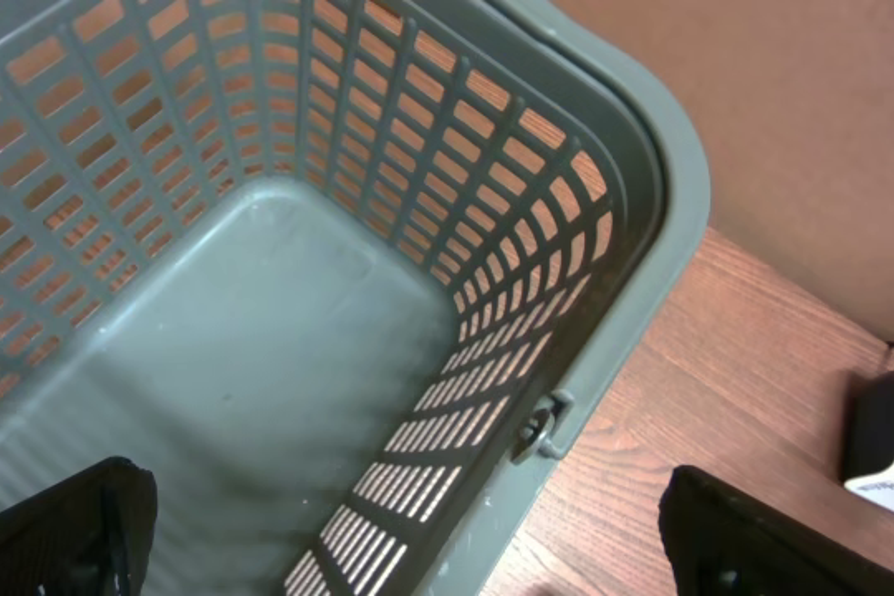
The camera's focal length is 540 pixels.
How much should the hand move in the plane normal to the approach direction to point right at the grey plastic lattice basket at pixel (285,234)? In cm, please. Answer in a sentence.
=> In the tool frame, pointing the fingers straight at the grey plastic lattice basket at pixel (285,234) calls for a shift of 10.2 cm left and 8.3 cm down.
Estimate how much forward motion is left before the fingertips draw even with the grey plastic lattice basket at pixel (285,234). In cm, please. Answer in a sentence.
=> Moving straight along its axis, the tool tip reaches the level of the grey plastic lattice basket after 37.5 cm.
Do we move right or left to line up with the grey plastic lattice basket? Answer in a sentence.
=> Relative to my fingers, the grey plastic lattice basket is on my left.
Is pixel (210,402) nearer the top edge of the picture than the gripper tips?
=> Yes.
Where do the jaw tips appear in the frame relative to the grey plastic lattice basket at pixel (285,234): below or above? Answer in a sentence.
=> In the frame, the jaw tips are below the grey plastic lattice basket at pixel (285,234).
